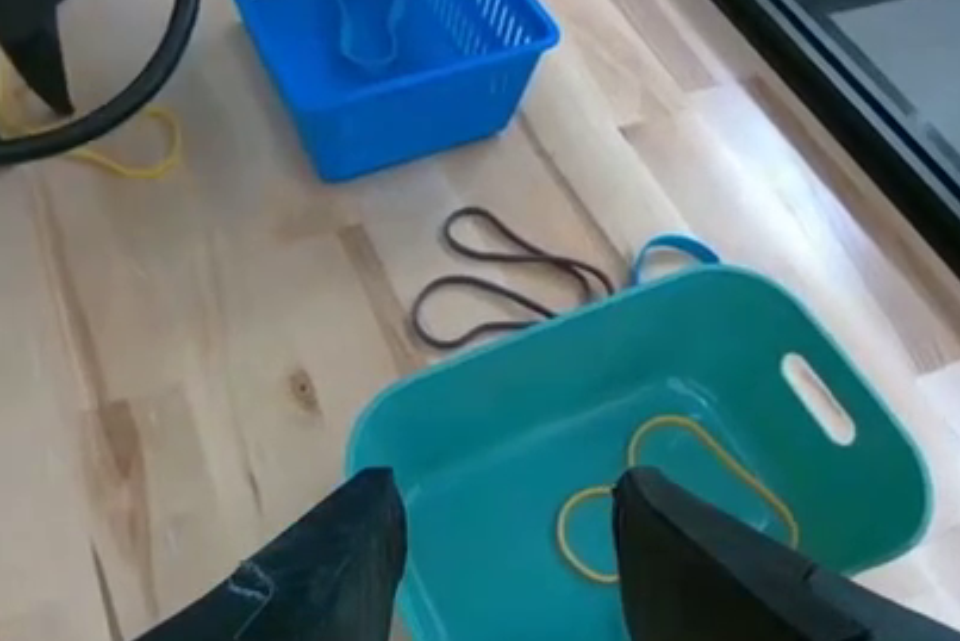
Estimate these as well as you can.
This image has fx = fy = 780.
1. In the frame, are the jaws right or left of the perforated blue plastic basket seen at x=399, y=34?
right
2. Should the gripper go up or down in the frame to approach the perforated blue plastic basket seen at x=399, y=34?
up
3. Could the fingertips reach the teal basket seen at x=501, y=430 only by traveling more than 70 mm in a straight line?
yep
